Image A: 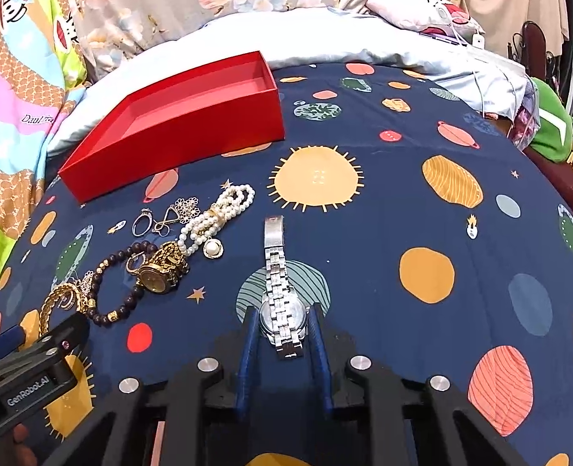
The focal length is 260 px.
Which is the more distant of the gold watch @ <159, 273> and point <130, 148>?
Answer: point <130, 148>
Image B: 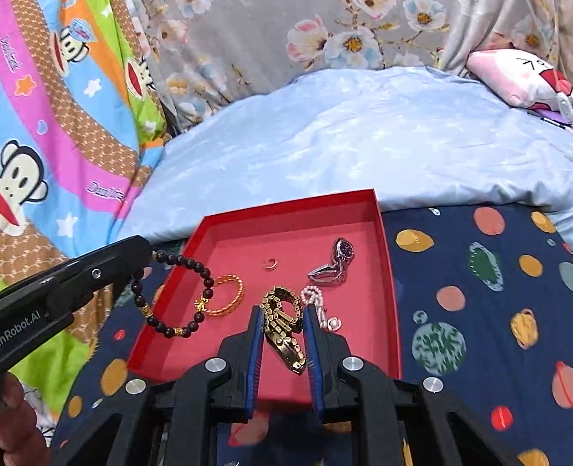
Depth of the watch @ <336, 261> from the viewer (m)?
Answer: 0.287 metres
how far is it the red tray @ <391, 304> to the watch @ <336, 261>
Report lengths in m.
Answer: 0.100 metres
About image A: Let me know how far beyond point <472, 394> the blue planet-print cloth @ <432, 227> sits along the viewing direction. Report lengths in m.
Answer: 0.065 metres
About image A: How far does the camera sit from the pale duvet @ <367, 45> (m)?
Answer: 0.385 metres
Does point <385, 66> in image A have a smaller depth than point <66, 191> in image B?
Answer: yep
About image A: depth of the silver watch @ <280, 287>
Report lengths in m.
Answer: 0.128 metres
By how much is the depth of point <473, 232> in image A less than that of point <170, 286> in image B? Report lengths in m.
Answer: 0.143 metres
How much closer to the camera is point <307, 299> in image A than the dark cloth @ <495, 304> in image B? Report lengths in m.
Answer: 0.058 metres
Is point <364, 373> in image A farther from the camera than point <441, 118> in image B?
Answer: nope
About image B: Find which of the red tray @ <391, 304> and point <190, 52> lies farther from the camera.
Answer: point <190, 52>
